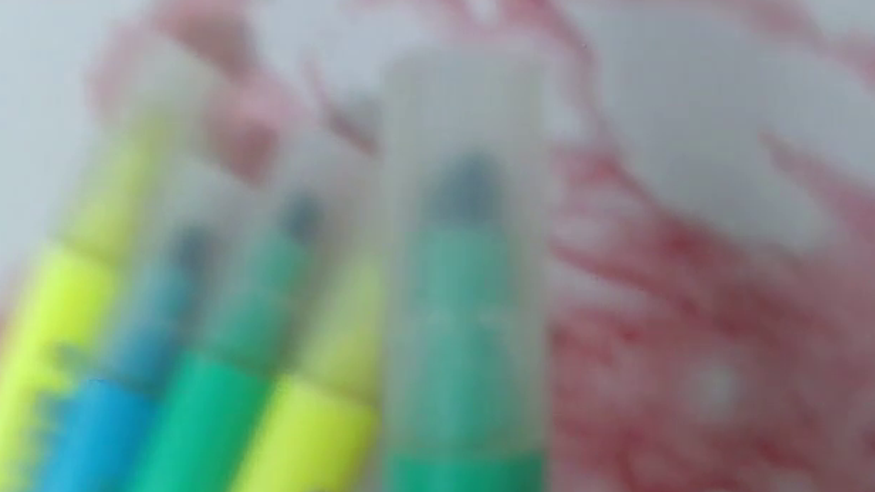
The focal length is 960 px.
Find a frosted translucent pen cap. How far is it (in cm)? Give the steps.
Location: (463, 111)
Edges: (387, 252), (545, 251)
Apparent size = sqrt((545 - 387)^2 + (252 - 251)^2) = 158 px
True size: about 1.4 cm
Depth = focal length * true size / apparent size = 960 * 1.4 / 158 = 8.5 cm
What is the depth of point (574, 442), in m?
0.134
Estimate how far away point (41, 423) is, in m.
0.137
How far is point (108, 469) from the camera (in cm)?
13.4
